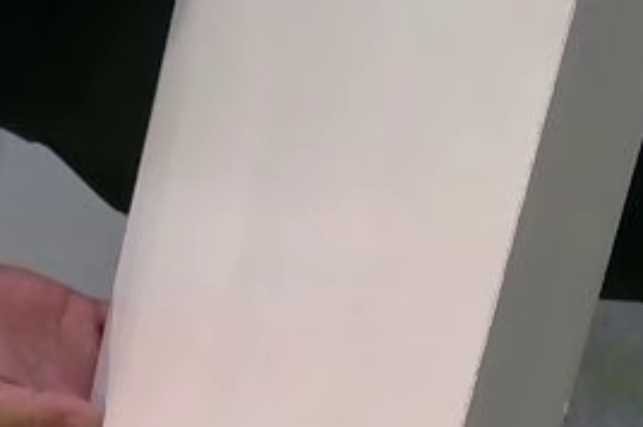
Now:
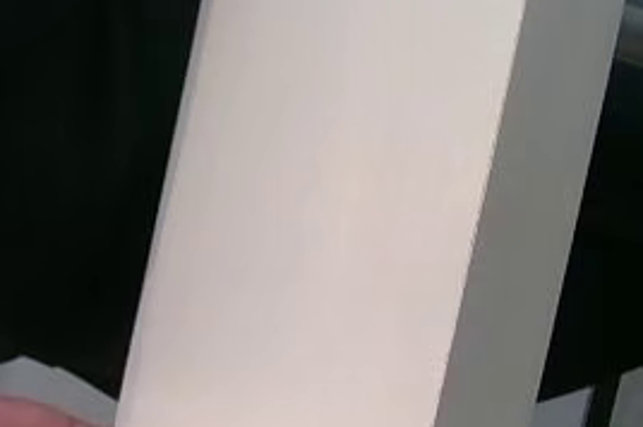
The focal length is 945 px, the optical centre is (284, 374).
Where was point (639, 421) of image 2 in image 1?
hidden
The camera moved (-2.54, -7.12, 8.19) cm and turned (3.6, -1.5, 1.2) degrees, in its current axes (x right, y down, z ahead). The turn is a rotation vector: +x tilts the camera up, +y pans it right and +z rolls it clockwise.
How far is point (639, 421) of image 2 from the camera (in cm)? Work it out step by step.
Match in image 1: hidden, so can't triangulate
Depth by eye ≈ 133.1 cm
